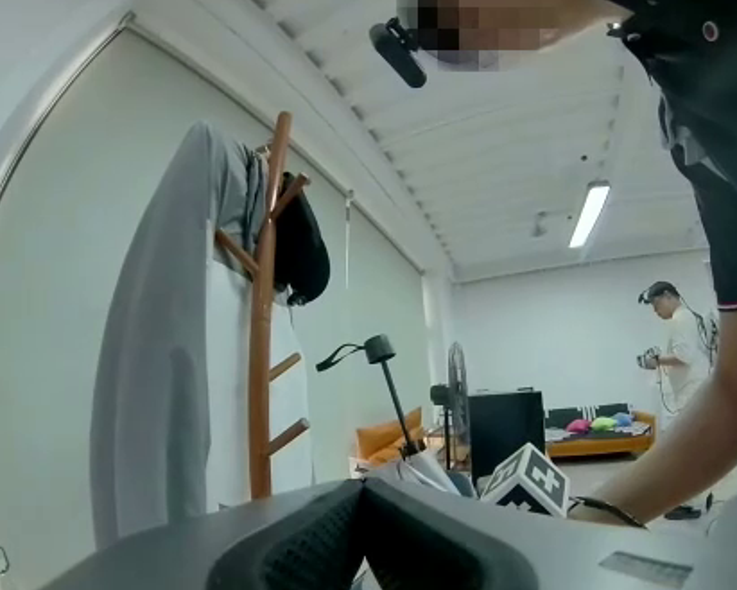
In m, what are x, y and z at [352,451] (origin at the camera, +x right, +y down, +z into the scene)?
(-0.102, 0.989, 1.534)

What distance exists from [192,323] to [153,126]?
1.20 m

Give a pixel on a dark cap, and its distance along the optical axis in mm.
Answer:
[303,244], 445 mm

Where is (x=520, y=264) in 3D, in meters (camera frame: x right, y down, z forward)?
(2.253, -0.508, 3.781)

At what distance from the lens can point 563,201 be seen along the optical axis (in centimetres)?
258.7

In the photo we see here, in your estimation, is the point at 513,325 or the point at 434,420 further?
the point at 513,325

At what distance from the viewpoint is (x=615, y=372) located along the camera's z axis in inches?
113.42

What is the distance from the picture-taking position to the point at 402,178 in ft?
8.14

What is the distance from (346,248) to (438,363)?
2.04 m

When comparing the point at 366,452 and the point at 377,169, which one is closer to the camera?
the point at 366,452

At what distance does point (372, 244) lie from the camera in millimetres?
2433

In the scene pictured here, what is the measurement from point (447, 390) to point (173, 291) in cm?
195.9

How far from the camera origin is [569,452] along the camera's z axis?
249.0 centimetres

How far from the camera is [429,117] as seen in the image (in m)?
1.83

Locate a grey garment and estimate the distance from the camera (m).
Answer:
(160,373), 0.151 m

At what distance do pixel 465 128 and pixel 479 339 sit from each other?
2.82 metres

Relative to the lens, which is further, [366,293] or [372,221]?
[372,221]

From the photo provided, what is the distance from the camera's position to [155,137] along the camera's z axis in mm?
846

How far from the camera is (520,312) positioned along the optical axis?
3655 millimetres
